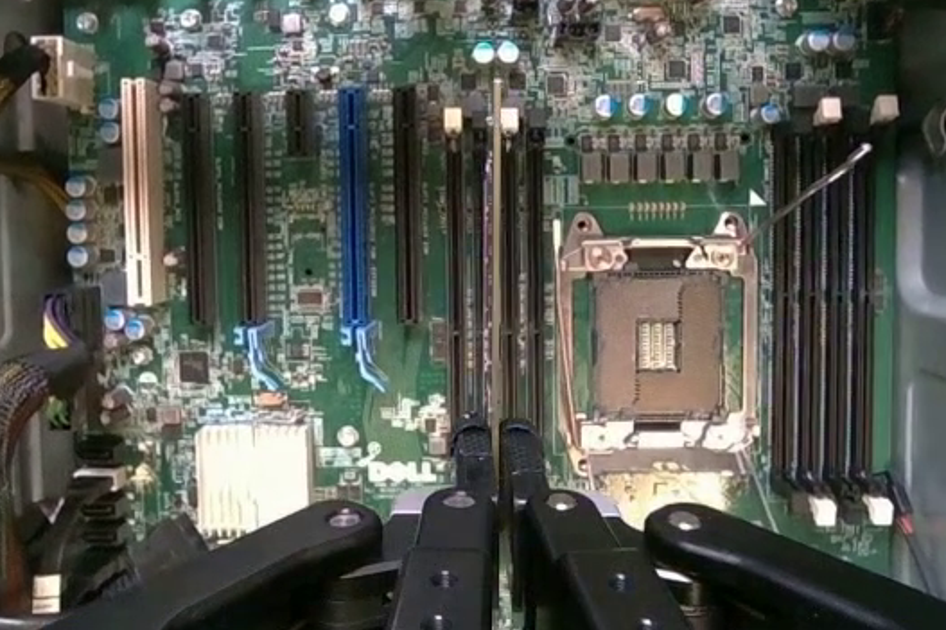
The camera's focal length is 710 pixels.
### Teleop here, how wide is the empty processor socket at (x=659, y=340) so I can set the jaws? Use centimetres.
5

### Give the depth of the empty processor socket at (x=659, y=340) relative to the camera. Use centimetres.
27

